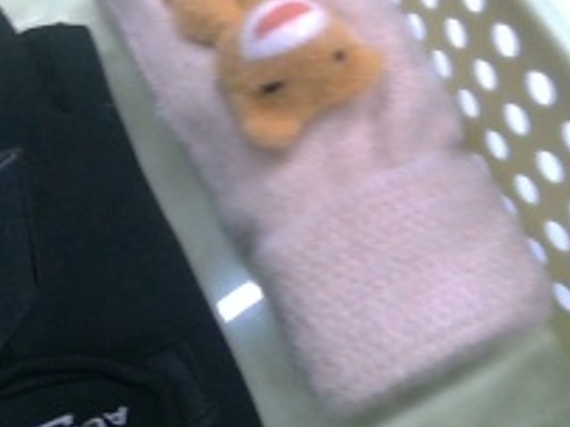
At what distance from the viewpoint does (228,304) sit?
0.194 m

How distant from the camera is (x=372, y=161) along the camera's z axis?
0.165m

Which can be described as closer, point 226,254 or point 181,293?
point 181,293

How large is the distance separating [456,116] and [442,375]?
0.078 m

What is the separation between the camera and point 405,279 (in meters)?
0.156

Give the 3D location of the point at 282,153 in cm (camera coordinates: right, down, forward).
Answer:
(-0.1, -1.6, 16.3)

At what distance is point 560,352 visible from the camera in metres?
0.188

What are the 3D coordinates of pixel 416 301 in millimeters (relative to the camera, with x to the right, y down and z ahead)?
(33, 22, 155)

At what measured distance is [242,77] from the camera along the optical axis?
160 mm

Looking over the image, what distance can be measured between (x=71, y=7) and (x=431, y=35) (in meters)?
0.138

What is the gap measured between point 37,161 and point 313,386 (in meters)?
0.106

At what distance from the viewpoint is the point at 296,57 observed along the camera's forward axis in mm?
155

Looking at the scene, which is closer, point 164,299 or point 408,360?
point 408,360

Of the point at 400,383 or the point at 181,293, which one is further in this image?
the point at 181,293

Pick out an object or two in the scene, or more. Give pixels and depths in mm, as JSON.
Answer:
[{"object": "black glove", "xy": [85, 321], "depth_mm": 171}, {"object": "pink knitted glove", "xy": [355, 206], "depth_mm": 161}]

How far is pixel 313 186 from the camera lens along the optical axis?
0.163 metres

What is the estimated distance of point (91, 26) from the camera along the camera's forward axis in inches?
8.98
